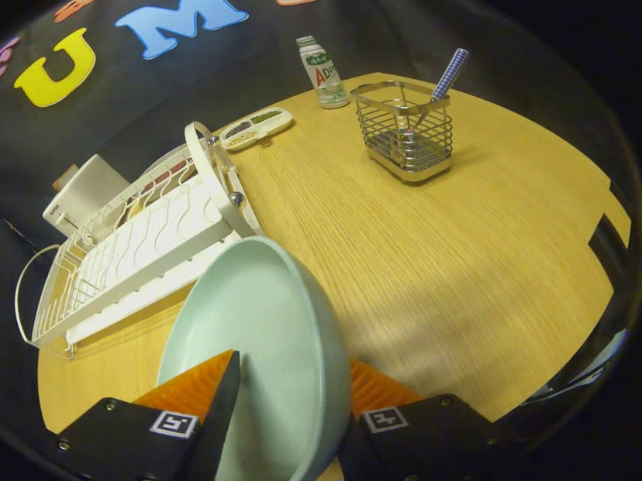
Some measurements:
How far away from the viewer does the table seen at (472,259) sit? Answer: 0.170 m
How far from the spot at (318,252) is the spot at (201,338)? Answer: 0.130 m
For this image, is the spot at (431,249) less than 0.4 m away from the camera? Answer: yes
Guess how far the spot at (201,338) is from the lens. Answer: 0.168 m
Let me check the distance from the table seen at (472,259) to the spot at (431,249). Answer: 0.036 m
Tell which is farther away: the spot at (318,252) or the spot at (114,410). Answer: the spot at (318,252)
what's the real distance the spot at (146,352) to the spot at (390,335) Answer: 0.240 m
